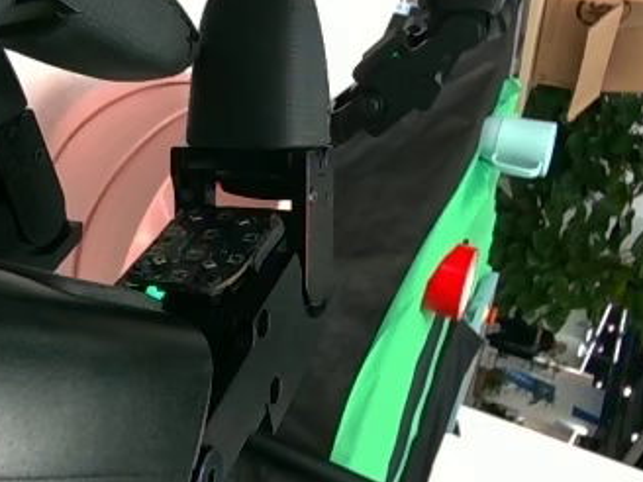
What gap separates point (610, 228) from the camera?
3.974m

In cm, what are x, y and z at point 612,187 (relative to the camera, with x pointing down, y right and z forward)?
(-27.1, 139.4, 390.8)

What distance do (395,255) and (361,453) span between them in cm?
24.6

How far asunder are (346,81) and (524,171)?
438 mm

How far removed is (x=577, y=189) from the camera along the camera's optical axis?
12.683 ft

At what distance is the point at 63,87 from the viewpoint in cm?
34.2

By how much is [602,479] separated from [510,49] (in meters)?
1.336

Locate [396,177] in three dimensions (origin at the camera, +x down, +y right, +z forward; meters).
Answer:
(-0.088, 0.100, 1.069)

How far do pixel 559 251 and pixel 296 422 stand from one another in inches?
128.15

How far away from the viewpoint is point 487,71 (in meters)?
1.116

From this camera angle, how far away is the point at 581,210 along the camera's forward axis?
389.8cm

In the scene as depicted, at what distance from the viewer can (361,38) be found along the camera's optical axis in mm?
773

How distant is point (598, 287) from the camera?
3.985 m

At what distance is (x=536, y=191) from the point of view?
3.809 metres

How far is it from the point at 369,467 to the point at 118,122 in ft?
2.237

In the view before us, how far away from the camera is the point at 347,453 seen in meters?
0.900

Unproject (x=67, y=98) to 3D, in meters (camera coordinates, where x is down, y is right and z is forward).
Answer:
(-0.066, -0.118, 0.346)

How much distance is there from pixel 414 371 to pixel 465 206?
0.239 m
